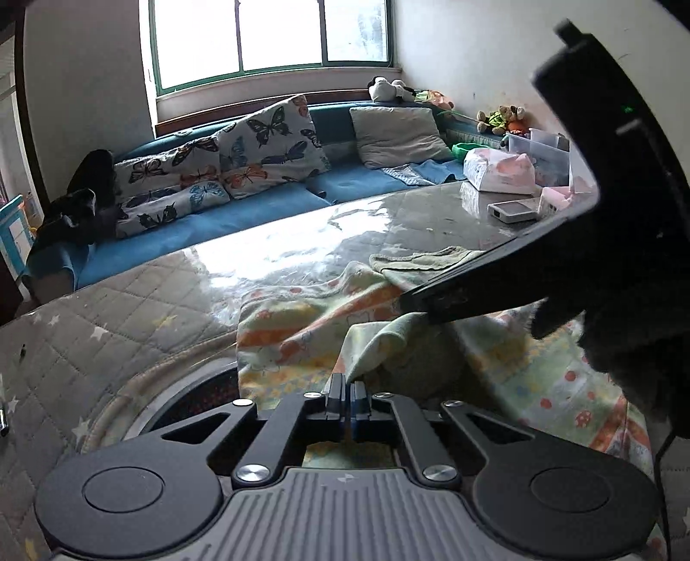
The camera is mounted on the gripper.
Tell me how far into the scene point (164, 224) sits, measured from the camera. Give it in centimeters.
127.1 cm
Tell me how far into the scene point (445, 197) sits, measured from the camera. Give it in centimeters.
46.4 cm
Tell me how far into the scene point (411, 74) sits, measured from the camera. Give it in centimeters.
223.9 cm
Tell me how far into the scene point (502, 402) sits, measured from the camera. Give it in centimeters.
16.5 cm
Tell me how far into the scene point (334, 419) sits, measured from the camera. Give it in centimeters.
10.1 cm
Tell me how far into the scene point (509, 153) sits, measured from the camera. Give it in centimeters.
47.4 cm
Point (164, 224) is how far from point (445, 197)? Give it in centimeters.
129.2 cm
